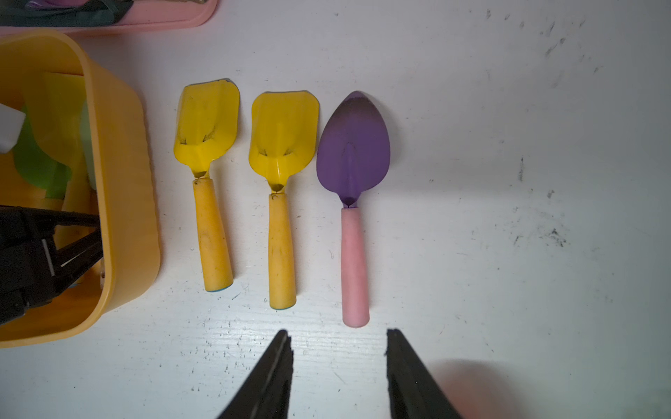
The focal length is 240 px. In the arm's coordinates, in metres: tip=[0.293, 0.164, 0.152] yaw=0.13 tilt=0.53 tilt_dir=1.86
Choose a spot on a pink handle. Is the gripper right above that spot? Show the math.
Pink handle: pixel (352, 258)
Spot straight below the gripper: (348, 275)
Gap right in the picture ≈ 0.004 m
Gap up in the picture ≈ 0.016 m
Picture right, in the arm's axes = (cos(yaw), sin(yaw)) = (cos(0.13), sin(0.13)) = (0.992, 0.130)
Picture up, in the arm's axes = (-sin(yaw), cos(yaw)) = (-0.130, 0.992)
Move = gap right × picture right + gap up × picture up = 0.004 × (0.992, 0.130) + 0.016 × (-0.130, 0.992) = (0.002, 0.016) m
New position = tip + move = (0.293, 0.164) + (0.002, 0.016) = (0.295, 0.180) m
Distance to move = √(0.002² + 0.016²) = 0.016 m
Lined up (within 0.02 m)? 0.016 < 0.02, so yes
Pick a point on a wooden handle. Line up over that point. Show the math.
Wooden handle: pixel (215, 261)
Spot straight below the gripper: (348, 275)
Gap right in the picture ≈ -0.126 m
Gap up in the picture ≈ 0.010 m
Picture right, in the arm's axes = (cos(yaw), sin(yaw)) = (cos(0.13), sin(0.13)) = (0.992, 0.130)
Picture up, in the arm's axes = (-sin(yaw), cos(yaw)) = (-0.130, 0.992)
Move = gap right × picture right + gap up × picture up = -0.126 × (0.992, 0.130) + 0.010 × (-0.130, 0.992) = (-0.126, -0.006) m
New position = tip + move = (0.293, 0.164) + (-0.126, -0.006) = (0.167, 0.158) m
Distance to move = √((-0.126)² + (-0.006)²) = 0.126 m
Lined up already (within 0.02 m)? 0.126 ≥ 0.02, so no
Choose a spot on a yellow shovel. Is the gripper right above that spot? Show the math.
Yellow shovel: pixel (285, 114)
Spot straight below the gripper: (348, 275)
Gap right in the picture ≈ -0.064 m
Gap up in the picture ≈ 0.144 m
Picture right, in the arm's axes = (cos(yaw), sin(yaw)) = (cos(0.13), sin(0.13)) = (0.992, 0.130)
Picture up, in the arm's axes = (-sin(yaw), cos(yaw)) = (-0.130, 0.992)
Move = gap right × picture right + gap up × picture up = -0.064 × (0.992, 0.130) + 0.144 × (-0.130, 0.992) = (-0.082, 0.135) m
New position = tip + move = (0.293, 0.164) + (-0.082, 0.135) = (0.211, 0.299) m
Distance to move = √((-0.082)² + 0.135²) = 0.158 m
Lined up (within 0.02 m)? 0.158 ≥ 0.02, so no
